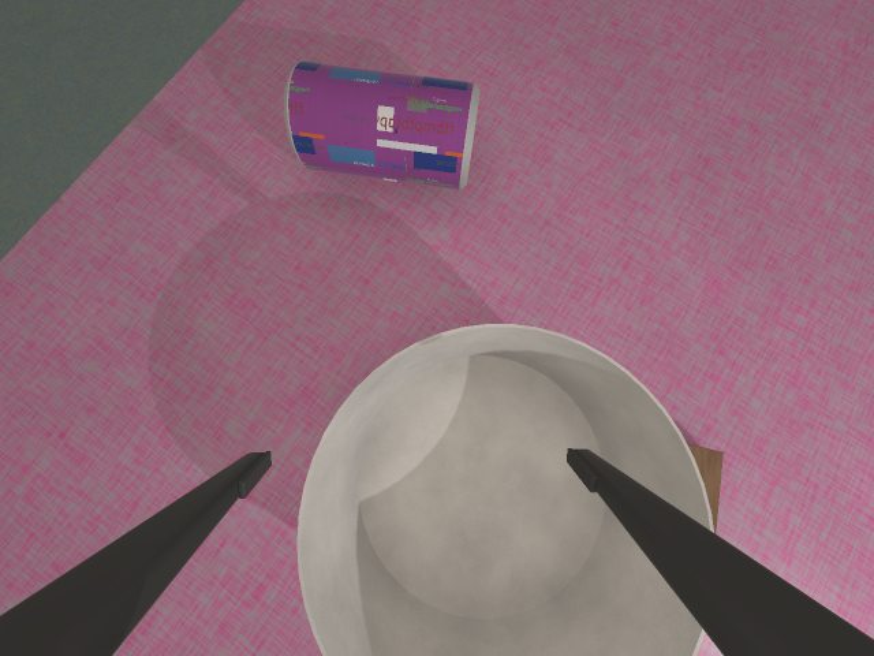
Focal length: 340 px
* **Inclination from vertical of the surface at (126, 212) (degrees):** 90
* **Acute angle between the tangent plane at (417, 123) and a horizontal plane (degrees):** 30
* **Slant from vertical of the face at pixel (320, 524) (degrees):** 2
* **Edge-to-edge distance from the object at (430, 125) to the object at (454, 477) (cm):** 11.2
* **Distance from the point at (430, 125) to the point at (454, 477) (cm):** 22.6
